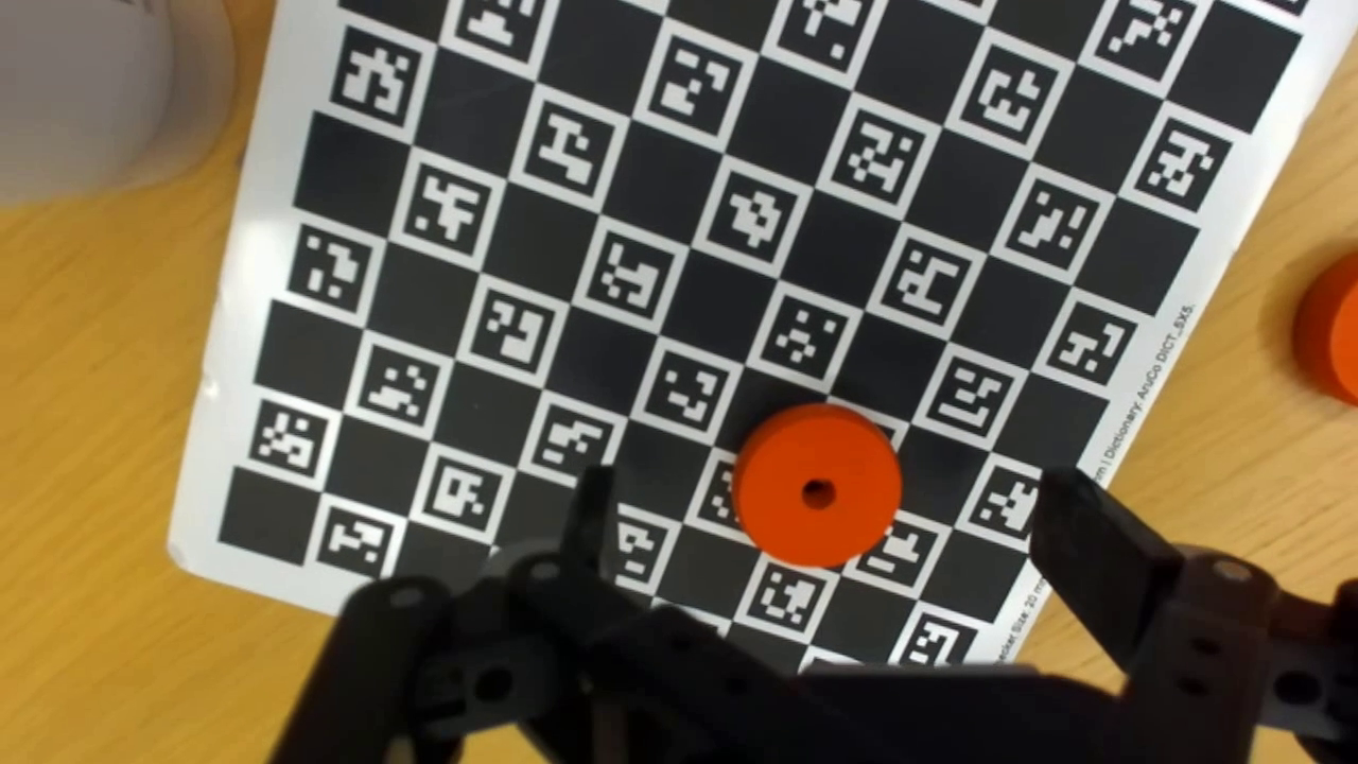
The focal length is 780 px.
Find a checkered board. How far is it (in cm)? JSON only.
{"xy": [633, 221], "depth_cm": 16.2}
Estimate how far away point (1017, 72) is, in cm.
15.5
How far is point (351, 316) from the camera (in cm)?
16.7
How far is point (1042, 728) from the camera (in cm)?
8.7
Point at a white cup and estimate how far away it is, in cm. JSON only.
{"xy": [115, 65], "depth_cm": 13.4}
